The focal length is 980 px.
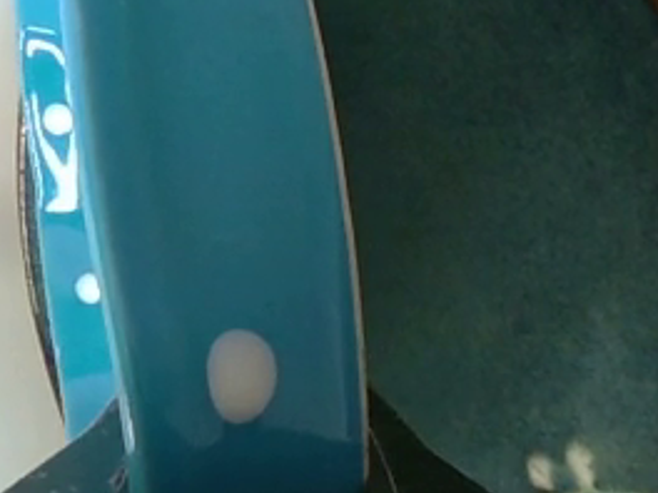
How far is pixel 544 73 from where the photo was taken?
0.165m

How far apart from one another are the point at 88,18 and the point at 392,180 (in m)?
0.126

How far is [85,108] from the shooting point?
8.0cm

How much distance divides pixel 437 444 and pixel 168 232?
0.138 m

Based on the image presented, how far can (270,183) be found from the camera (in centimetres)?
8.8

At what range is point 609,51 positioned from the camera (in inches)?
5.93

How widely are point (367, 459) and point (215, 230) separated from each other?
31 millimetres

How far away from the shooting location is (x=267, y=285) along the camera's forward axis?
86 mm

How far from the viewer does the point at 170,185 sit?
0.082m

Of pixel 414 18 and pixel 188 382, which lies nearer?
pixel 188 382

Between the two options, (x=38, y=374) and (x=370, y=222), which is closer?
(x=370, y=222)

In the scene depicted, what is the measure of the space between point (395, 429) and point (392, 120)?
9.9 cm

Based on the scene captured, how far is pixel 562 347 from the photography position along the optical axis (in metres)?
0.180

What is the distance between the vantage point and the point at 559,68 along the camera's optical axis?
6.38 inches

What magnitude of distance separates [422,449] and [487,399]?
3.71 inches

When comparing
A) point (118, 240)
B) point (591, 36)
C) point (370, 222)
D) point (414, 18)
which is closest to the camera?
point (118, 240)

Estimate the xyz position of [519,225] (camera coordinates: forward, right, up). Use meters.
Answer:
(0.180, 0.034, 0.004)

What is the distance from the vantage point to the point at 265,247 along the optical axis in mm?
87

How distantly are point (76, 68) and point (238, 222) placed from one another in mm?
19

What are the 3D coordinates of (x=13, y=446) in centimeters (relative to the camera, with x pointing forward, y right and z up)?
(27.3, -9.0, -5.7)

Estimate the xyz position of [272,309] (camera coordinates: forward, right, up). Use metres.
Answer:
(0.086, -0.005, -0.006)

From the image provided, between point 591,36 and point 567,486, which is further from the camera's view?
point 567,486

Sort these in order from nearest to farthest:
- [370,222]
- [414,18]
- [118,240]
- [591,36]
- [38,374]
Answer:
1. [118,240]
2. [591,36]
3. [414,18]
4. [370,222]
5. [38,374]
